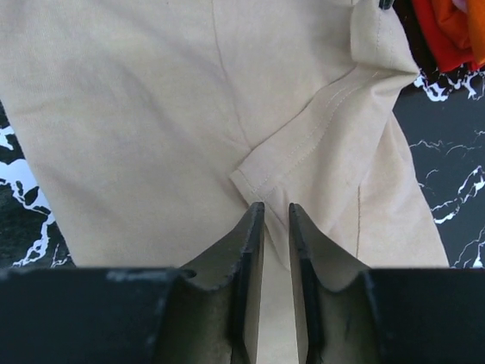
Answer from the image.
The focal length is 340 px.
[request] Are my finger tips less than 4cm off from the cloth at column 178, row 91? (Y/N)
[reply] N
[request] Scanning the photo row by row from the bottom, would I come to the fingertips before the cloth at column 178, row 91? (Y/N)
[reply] Y
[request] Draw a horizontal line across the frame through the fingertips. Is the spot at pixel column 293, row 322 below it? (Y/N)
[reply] Y
